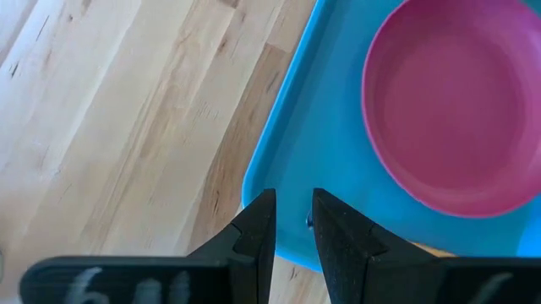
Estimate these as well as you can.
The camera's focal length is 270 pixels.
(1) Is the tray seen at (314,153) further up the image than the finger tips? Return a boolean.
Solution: true
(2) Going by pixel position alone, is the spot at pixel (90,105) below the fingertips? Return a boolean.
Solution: false
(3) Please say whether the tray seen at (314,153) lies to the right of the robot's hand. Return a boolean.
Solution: true
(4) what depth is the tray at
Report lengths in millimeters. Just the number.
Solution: 300
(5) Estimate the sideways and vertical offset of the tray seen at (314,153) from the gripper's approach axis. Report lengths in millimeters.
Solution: 36 to the right, 46 down
